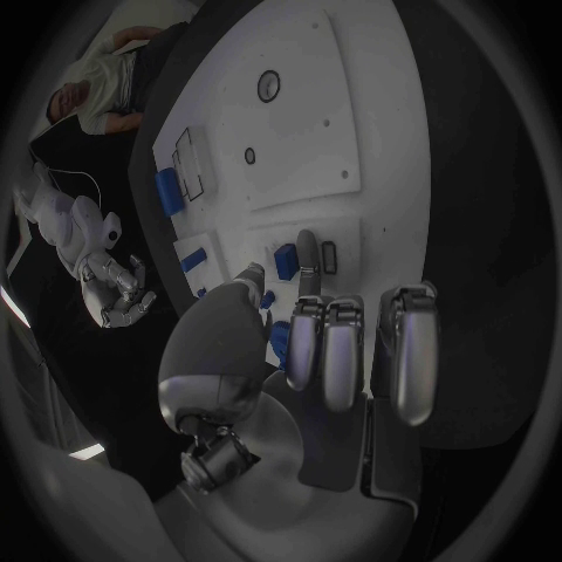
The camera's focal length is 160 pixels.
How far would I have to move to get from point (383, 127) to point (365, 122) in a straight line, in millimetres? My estimate is 12mm.
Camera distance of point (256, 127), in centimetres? The depth is 10.7cm.
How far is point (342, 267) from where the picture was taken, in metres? 0.125m.
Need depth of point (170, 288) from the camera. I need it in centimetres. Point (170, 288) sits about 50.9cm away.
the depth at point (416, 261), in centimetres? Approximately 9.6cm.
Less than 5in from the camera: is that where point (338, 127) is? Yes.
